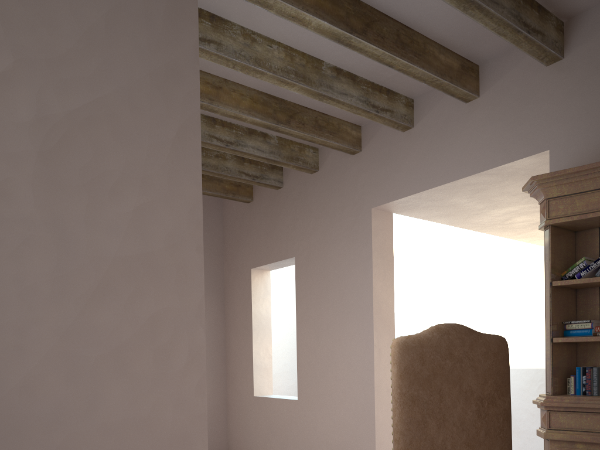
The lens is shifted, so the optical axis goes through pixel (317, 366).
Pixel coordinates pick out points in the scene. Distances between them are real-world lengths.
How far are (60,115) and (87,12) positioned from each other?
0.50 feet

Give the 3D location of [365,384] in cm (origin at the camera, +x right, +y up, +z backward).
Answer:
(37, -14, -419)

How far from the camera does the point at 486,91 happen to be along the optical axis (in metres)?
3.28

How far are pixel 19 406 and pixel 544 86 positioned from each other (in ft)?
10.8

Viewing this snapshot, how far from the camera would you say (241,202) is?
5604mm

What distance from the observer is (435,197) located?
384 centimetres

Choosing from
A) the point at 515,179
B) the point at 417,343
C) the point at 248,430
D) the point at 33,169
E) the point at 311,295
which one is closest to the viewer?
the point at 33,169

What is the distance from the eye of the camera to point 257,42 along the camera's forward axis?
2.93 meters

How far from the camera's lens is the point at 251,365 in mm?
5530

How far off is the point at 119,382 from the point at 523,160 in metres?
3.08

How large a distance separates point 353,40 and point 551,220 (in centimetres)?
135

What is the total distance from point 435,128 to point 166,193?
129 inches

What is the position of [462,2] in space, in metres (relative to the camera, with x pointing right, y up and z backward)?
(0.66, 1.66, -2.42)

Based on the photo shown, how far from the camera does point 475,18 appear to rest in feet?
8.32

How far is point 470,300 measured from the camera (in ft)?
22.5

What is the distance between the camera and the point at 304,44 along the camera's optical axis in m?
3.05

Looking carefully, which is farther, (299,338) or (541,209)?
(299,338)

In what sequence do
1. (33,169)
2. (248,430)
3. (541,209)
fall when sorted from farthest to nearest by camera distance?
1. (248,430)
2. (541,209)
3. (33,169)

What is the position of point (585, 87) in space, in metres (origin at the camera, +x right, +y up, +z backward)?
(1.41, 1.48, -2.81)

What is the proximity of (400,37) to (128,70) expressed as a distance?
103 inches

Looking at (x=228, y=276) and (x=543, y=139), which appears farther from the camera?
(x=228, y=276)

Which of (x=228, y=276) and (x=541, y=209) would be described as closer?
(x=541, y=209)

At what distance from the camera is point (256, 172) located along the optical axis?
4.81 metres
